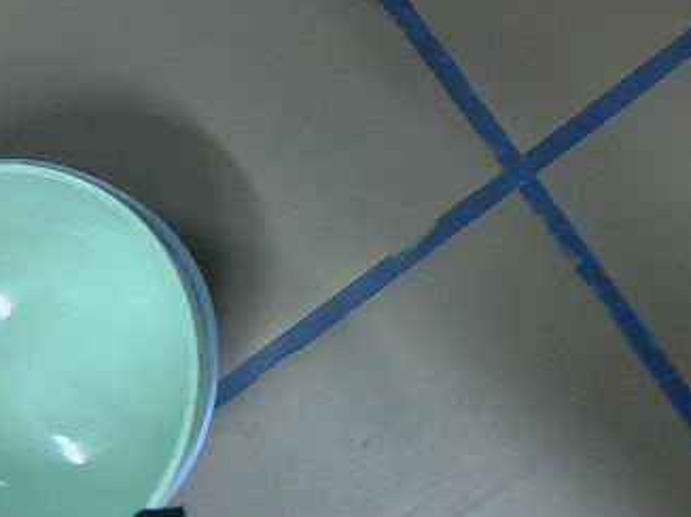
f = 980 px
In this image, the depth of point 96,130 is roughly 424 millimetres.
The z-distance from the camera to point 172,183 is 425 millimetres.
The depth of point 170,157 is 424 millimetres.
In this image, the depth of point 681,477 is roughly 427 millimetres.
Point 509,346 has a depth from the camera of 424 millimetres.
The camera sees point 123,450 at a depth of 421 millimetres.
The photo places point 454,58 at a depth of 410 millimetres.
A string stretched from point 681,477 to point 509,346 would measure 94 millimetres.
